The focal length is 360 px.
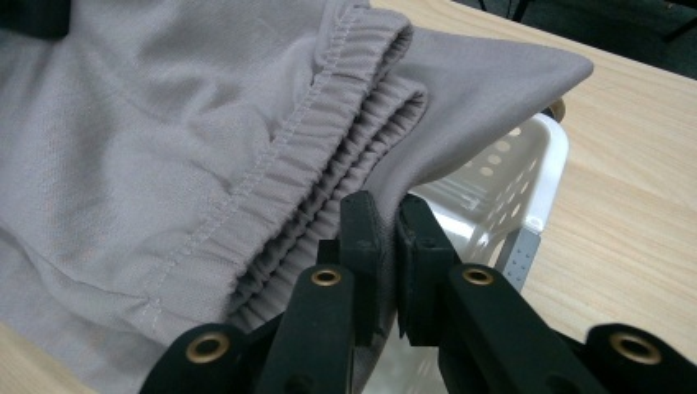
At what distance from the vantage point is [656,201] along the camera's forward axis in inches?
10.03

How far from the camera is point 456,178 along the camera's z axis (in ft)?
0.857

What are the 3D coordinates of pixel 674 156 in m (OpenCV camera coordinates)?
(0.247, -0.030, 0.268)

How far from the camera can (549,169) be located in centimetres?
18.1

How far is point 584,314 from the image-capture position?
22.7 cm

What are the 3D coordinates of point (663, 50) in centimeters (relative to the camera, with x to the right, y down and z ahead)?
(103.5, -48.2, 116.6)

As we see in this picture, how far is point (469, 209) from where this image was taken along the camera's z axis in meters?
0.258

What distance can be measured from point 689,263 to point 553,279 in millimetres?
92

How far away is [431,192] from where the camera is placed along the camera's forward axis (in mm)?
264

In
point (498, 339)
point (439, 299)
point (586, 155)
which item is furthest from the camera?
point (586, 155)

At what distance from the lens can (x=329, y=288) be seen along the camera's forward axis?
2.64 inches

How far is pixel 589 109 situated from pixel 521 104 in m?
0.248

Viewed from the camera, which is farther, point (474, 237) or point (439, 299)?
point (474, 237)

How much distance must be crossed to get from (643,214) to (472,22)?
21.8 centimetres

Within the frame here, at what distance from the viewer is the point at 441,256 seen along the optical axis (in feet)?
0.244

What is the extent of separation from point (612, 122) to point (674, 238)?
0.321 feet

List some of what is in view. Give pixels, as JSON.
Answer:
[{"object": "gathered elastic waistband", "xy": [329, 164]}]

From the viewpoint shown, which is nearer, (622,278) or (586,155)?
(622,278)
